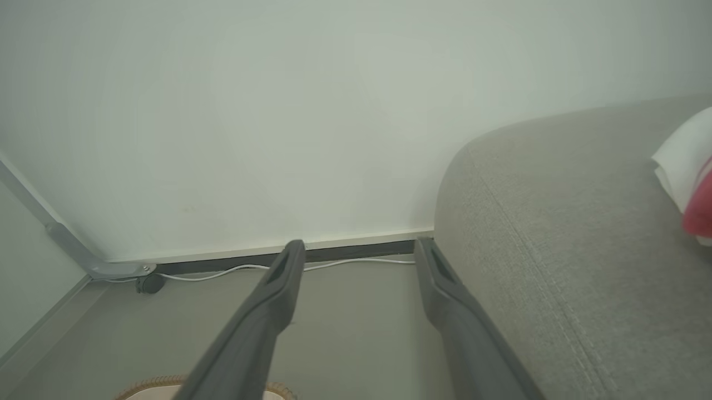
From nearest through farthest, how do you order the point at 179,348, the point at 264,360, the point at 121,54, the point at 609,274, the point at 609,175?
1. the point at 264,360
2. the point at 609,274
3. the point at 609,175
4. the point at 121,54
5. the point at 179,348

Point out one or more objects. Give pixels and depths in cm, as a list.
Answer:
- dark skirting strip (356, 251): 67.4 cm
- pale wall (278, 111): 48.7 cm
- small black wheel (148, 284): 71.8 cm

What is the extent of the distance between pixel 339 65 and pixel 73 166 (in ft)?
2.07

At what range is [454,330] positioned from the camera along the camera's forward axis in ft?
0.23

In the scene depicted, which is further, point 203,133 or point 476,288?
point 203,133

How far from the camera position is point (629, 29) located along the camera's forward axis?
0.37m

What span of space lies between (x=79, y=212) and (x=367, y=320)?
75.8 centimetres

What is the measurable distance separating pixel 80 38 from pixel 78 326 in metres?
0.70

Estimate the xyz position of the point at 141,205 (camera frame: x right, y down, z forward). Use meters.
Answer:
(-0.500, 0.009, 0.645)

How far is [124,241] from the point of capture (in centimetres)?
72.7

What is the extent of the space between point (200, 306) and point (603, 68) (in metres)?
0.91

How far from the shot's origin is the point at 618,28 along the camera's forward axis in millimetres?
367

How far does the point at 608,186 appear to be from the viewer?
7.26 inches

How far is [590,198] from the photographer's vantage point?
7.26 inches

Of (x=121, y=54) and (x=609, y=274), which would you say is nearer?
(x=609, y=274)

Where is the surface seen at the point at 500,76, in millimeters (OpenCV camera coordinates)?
(237, -198, 426)

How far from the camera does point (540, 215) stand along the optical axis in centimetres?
19.5

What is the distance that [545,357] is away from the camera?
14.3 centimetres
